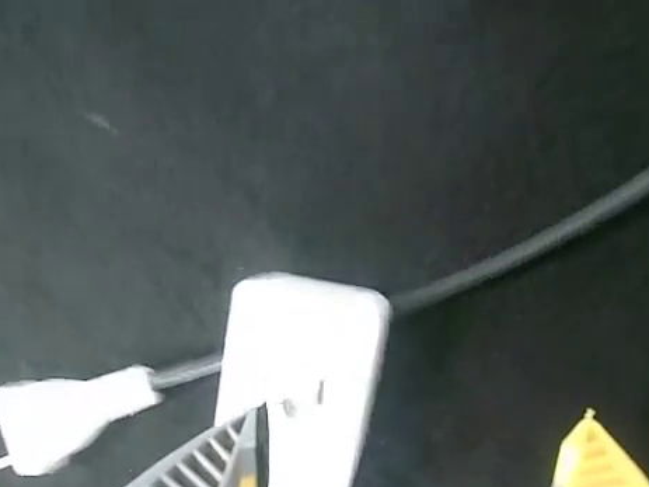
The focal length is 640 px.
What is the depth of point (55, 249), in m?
0.168
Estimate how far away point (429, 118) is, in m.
0.140
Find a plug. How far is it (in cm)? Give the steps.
Position in the image: (48, 420)
Endpoints: (57, 379), (68, 458)
Apparent size = sqrt((68 - 57)^2 + (458 - 379)^2) = 80 px
Actual size: about 2.1 cm
Distance from the camera = focal length * actual size / apparent size = 640 * 2.1 / 80 = 16.8 cm
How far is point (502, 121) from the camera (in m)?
0.136
